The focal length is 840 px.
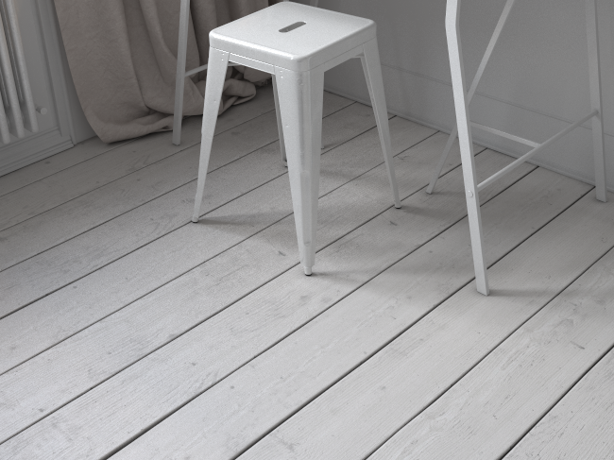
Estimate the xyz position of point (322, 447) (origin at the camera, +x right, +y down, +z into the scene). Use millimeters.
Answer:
(28, 405, 1587)

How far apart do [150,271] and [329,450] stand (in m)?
0.71

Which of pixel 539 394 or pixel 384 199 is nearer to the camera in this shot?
pixel 539 394

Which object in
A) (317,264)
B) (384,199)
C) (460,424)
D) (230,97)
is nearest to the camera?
(460,424)

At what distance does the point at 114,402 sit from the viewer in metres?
1.68

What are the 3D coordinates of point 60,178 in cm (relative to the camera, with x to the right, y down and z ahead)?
(-73, -15, 246)

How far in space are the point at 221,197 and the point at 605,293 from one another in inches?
40.3

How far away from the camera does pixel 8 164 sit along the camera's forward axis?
250 cm

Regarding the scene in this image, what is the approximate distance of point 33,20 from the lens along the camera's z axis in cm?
240

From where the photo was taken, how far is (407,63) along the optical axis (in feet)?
8.80

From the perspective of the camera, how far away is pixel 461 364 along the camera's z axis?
178 cm

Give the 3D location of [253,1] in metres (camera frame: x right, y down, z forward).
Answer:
(-0.18, -0.75, 2.73)

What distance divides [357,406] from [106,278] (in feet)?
2.40

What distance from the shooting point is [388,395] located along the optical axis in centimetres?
170

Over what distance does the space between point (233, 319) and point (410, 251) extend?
50 cm

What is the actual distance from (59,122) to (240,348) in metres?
1.16

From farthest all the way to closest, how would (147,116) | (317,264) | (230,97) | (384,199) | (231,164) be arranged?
(230,97), (147,116), (231,164), (384,199), (317,264)

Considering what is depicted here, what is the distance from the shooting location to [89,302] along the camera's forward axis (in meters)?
1.96

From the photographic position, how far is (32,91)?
2490 mm

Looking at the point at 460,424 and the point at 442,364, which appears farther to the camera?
the point at 442,364

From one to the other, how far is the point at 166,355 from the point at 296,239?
52 cm

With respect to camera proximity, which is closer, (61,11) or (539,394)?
(539,394)

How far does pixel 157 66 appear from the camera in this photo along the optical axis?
2.63 meters
